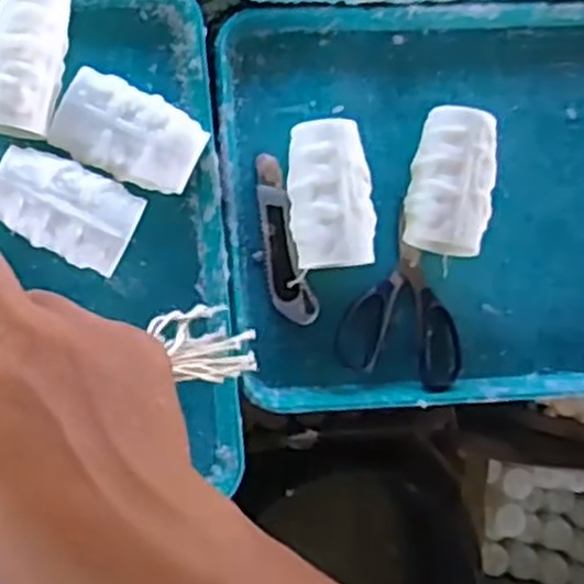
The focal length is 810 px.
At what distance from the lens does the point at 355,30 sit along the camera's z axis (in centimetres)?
71.1

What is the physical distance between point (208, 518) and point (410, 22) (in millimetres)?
561

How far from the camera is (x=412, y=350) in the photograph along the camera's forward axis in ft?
2.352

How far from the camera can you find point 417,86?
28.89 inches

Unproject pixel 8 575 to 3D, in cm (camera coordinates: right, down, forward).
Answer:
(-9.2, 9.1, 26.1)

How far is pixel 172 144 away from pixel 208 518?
1.329 ft

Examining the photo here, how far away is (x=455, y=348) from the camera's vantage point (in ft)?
2.386

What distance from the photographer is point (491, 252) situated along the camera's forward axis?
740mm

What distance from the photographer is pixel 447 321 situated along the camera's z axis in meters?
0.724

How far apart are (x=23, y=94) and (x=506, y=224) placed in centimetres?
42.7

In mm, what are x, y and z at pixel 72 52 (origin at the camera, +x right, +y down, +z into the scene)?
(-185, -203, 653)

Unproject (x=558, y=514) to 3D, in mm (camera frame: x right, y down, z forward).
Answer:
(401, 338, 1396)

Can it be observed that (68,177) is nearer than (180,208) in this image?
Yes

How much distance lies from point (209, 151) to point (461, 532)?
0.714 meters

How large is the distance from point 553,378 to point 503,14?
315mm

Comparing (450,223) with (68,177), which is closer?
(68,177)

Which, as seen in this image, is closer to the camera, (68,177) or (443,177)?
(68,177)

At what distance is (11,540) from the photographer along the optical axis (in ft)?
0.849

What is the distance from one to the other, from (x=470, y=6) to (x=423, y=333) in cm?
28.7

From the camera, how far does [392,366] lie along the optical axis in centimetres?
71.4

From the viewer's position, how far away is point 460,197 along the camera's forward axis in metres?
0.687
